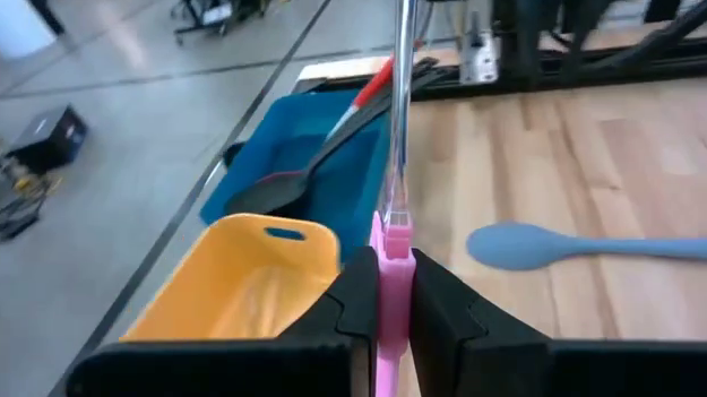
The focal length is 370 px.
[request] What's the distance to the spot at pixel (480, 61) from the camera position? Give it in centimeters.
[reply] 58.2 centimetres from the camera.
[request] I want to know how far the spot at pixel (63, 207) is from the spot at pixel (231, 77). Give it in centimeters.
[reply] Around 151.3 centimetres.
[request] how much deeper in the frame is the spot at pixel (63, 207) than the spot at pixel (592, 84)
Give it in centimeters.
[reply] 173.4 centimetres, approximately.
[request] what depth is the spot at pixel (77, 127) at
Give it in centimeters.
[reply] About 280.2 centimetres from the camera.
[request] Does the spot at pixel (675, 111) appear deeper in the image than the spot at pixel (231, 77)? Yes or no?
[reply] No
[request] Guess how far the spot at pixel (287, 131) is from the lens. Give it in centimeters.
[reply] 58.0 centimetres.
